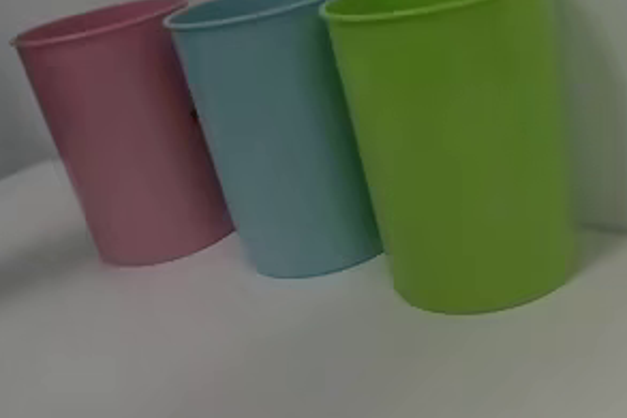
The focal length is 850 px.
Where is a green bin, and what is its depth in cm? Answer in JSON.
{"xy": [459, 108], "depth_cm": 51.9}
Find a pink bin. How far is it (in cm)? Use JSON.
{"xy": [118, 108], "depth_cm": 69.9}
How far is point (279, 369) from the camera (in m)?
0.577
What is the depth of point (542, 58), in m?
0.529
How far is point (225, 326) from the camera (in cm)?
64.3
